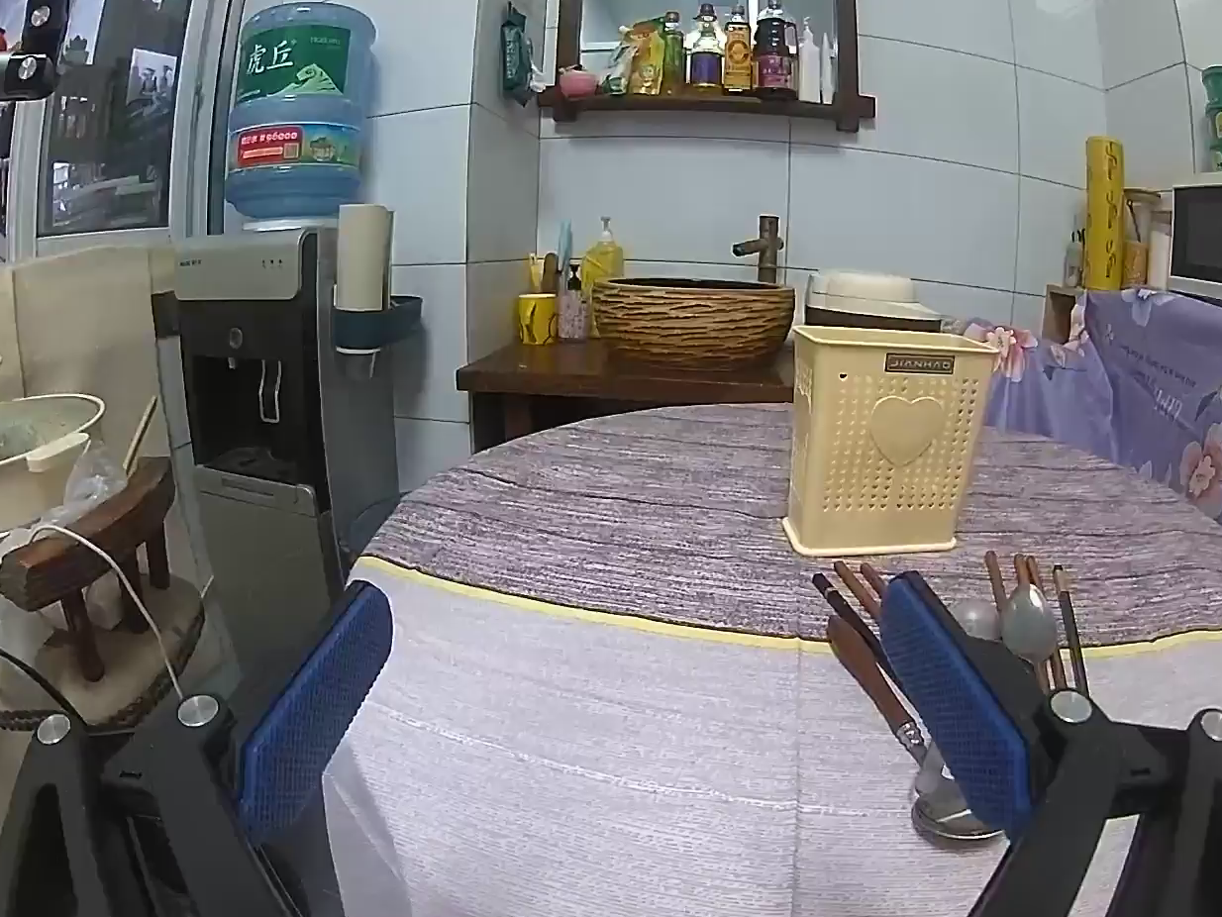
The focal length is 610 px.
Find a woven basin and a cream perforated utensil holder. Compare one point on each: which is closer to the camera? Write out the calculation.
Woven basin: at (674, 322), depth ≈ 100.2 cm
Cream perforated utensil holder: at (889, 407), depth ≈ 38.2 cm
Comparison: 38.2 < 100.2
Closer: cream perforated utensil holder
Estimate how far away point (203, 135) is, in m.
0.88
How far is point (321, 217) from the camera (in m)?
0.90
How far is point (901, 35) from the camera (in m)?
1.18
